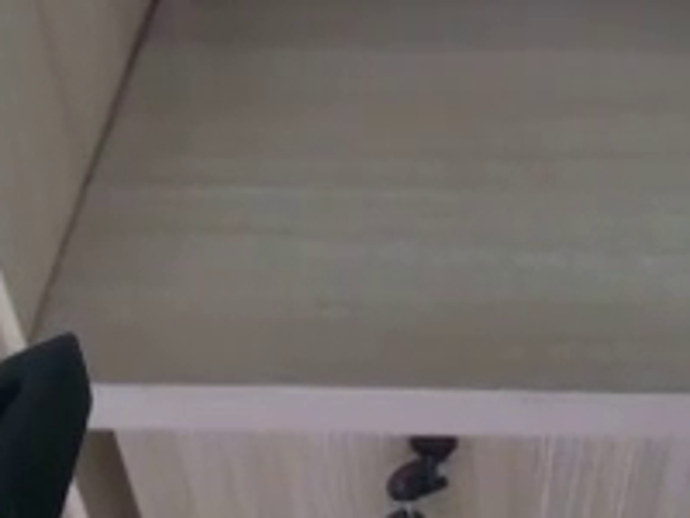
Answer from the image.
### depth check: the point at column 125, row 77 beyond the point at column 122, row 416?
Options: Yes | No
Yes

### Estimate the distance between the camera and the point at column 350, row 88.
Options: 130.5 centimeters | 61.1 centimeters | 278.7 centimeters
61.1 centimeters

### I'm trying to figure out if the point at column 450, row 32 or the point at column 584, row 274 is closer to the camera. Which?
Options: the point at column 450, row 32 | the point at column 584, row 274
the point at column 584, row 274

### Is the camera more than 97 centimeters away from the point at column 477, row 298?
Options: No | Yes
No

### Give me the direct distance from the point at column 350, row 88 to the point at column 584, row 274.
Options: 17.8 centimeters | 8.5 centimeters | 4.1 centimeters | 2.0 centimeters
17.8 centimeters

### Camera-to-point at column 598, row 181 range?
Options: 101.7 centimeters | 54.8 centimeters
54.8 centimeters

